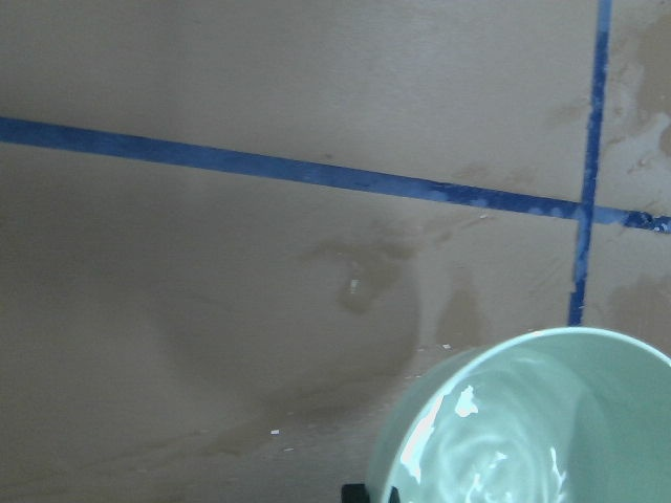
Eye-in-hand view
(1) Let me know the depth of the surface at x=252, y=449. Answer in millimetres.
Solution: About 228 mm
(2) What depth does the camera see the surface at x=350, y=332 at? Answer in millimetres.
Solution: About 241 mm
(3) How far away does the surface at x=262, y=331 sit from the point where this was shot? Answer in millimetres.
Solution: About 228 mm
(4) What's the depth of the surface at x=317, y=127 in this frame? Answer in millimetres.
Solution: About 232 mm
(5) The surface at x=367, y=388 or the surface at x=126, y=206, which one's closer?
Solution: The surface at x=126, y=206
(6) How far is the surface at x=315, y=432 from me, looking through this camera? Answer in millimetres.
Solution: About 237 mm
